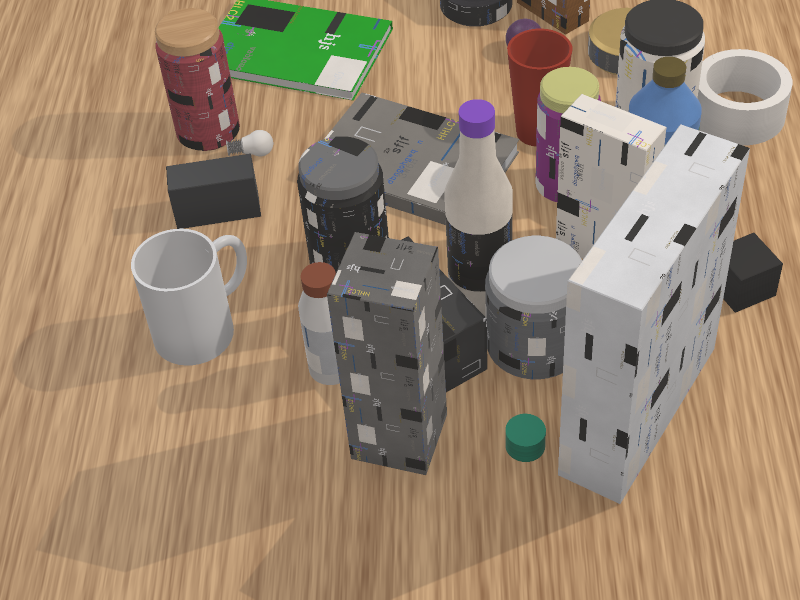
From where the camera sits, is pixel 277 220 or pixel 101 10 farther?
pixel 101 10

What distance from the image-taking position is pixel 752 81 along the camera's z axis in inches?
57.77

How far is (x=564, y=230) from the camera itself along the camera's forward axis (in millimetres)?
1321

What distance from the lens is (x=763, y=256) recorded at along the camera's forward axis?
1.260 meters

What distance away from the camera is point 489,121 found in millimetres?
1130

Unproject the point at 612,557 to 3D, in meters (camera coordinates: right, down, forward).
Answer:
(0.173, 0.209, 1.112)

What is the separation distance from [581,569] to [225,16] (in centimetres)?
83.8

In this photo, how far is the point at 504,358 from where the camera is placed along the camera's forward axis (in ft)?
4.021

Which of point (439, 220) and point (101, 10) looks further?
point (101, 10)

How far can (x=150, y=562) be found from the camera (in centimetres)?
113.4

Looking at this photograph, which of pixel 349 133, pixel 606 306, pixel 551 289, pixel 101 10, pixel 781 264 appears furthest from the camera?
pixel 101 10

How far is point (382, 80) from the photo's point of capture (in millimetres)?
1531

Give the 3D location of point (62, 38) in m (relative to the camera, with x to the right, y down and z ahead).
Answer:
(-0.398, -0.309, 1.616)

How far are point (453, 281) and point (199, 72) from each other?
350mm

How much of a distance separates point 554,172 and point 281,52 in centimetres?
38.4

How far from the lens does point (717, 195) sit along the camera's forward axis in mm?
1032

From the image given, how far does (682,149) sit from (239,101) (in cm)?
61.3

